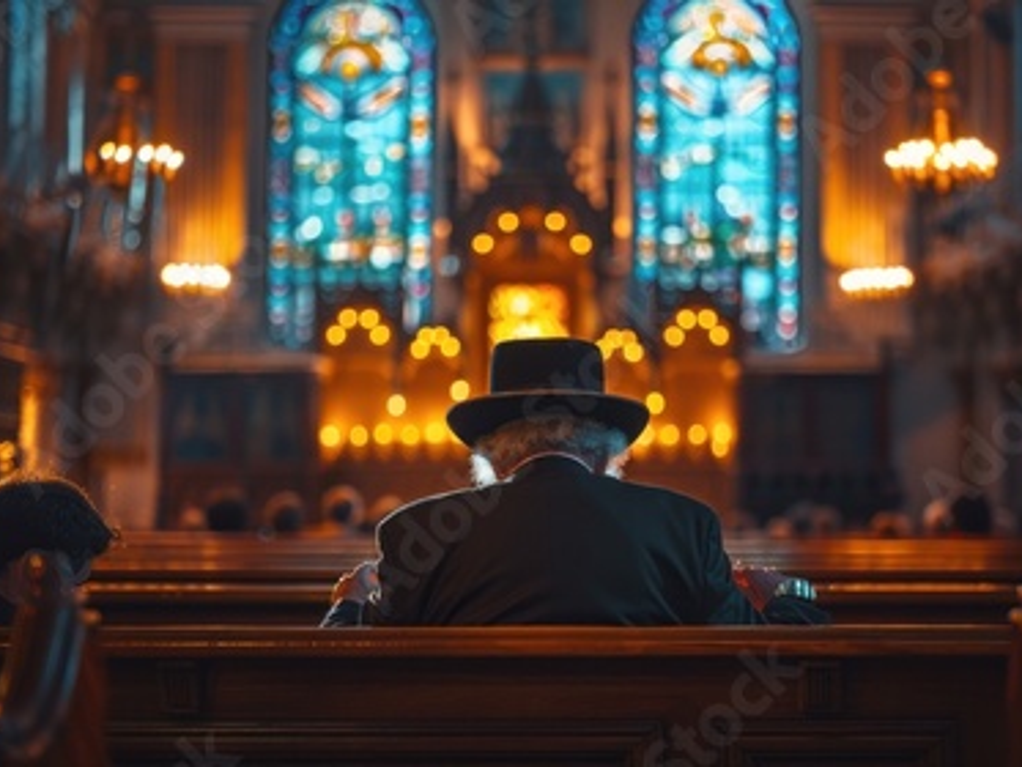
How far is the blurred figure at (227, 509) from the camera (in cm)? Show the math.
Opposite edges: (227, 486), (227, 532)
Actual size ≈ 30.5 cm
Apparent size = 532 - 486 = 46 px
Focal length ≈ 2210 px
Distance = focal length · actual size / apparent size = 2210 · 30.5 / 46 = 1465.3 cm
